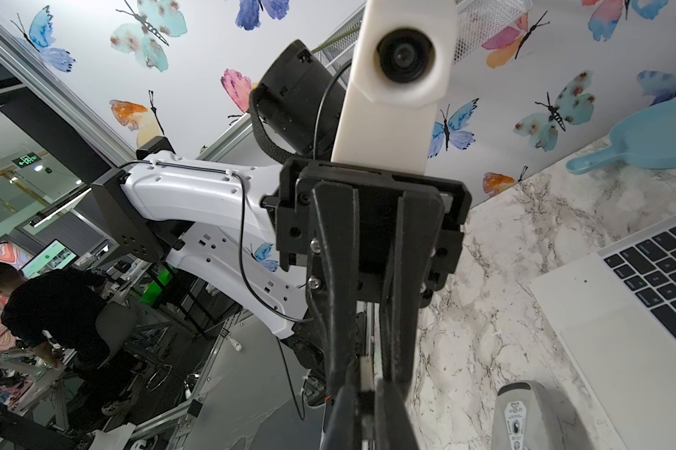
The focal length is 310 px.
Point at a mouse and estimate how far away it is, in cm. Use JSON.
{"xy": [526, 431], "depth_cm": 30.3}
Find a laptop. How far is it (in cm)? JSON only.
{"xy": [674, 313], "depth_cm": 32.0}
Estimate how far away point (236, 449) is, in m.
0.589
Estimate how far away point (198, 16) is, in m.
0.548
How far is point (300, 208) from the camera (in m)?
0.154
